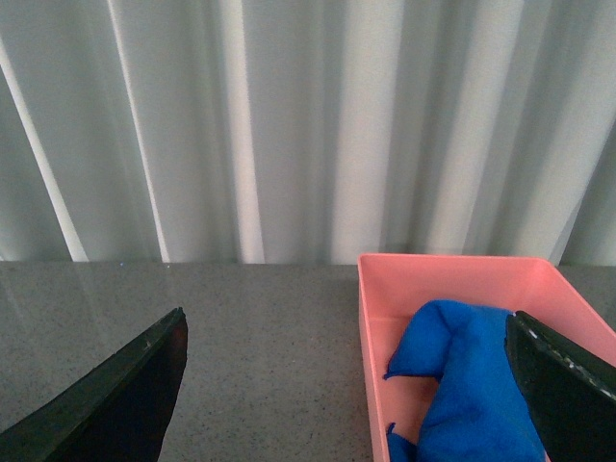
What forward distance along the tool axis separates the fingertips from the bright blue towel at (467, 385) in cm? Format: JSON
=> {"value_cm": 17}
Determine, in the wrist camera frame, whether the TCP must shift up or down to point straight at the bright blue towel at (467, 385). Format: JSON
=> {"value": "down"}
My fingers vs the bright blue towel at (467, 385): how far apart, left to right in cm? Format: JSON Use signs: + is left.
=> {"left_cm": -14}
